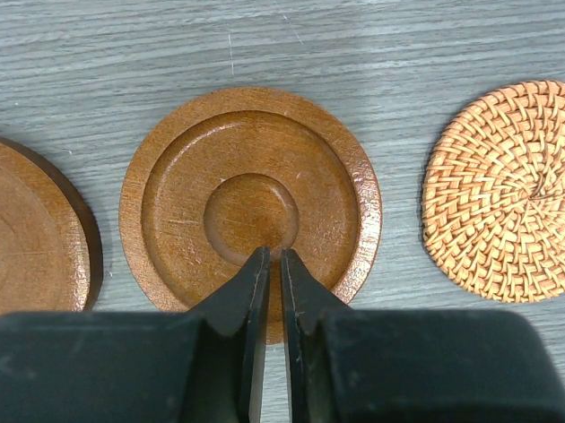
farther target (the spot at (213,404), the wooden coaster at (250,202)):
The wooden coaster at (250,202)
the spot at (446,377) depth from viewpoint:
3.1 centimetres
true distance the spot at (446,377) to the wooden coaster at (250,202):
12.4 centimetres
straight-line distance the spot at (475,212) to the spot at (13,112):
20.3 centimetres
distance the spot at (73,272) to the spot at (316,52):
13.8 centimetres
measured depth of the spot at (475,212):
15.4 centimetres
